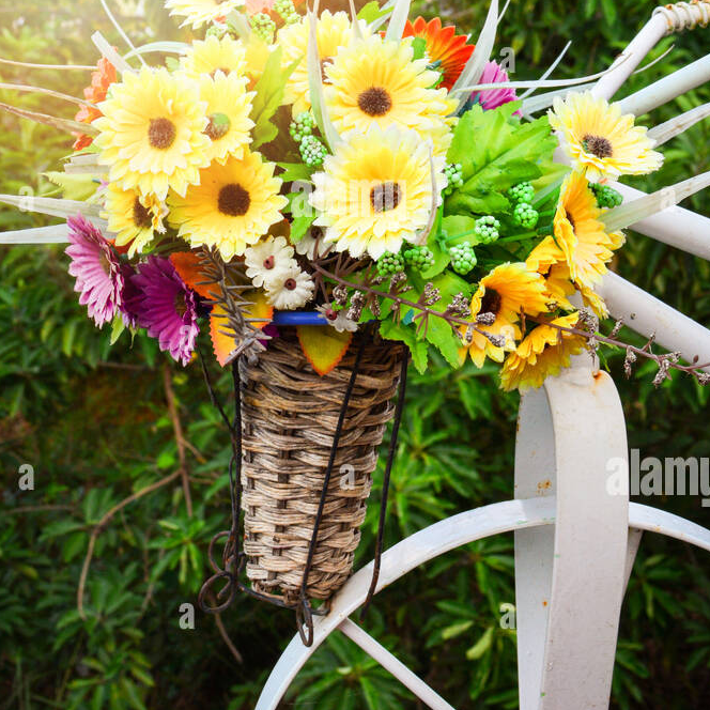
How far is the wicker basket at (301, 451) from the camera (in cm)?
93.0
